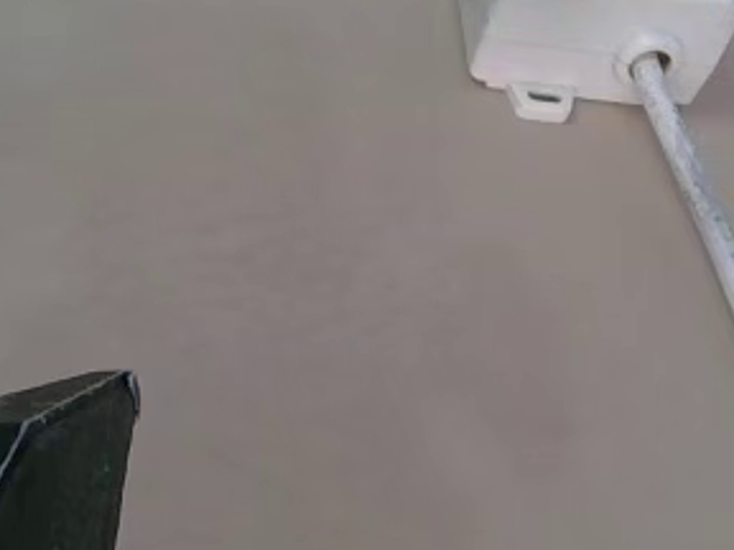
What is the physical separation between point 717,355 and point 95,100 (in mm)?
160

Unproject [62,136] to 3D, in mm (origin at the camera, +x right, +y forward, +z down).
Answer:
(-70, 233, -32)

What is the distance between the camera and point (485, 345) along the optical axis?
0.225 metres

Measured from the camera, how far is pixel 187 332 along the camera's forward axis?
0.685 ft

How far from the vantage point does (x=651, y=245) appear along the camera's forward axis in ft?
0.833

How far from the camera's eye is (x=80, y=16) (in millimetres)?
257

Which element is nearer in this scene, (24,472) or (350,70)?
(24,472)

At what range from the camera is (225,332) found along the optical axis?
0.692ft

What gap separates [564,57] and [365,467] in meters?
0.122

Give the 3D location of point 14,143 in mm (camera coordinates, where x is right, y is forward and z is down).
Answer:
(-80, 228, -30)

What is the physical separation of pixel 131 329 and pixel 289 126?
7.2 centimetres

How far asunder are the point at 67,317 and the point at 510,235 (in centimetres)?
10.6

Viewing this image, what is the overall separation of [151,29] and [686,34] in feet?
0.446

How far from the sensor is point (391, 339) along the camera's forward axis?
0.219 m

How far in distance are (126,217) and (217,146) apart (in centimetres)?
3.1

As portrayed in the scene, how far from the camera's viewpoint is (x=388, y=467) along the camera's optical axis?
0.657 ft

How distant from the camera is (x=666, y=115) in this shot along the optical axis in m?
0.254

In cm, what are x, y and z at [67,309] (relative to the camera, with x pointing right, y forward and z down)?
(-6.1, 20.5, 0.7)

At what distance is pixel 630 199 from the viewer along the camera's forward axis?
0.262 meters

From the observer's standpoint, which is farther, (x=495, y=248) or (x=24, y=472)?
(x=495, y=248)

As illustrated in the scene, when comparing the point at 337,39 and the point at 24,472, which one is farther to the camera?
the point at 337,39
